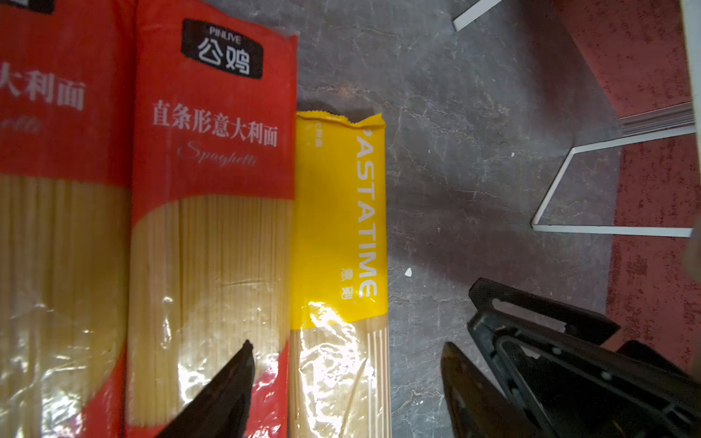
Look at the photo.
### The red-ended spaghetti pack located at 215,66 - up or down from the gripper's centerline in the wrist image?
Up.

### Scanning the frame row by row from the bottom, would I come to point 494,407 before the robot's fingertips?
Yes.

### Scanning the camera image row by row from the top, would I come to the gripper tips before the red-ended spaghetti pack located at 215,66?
No.

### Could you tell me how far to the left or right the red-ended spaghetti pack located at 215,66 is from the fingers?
Left: 0.070m.

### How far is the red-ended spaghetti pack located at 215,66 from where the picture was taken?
About 0.135m.

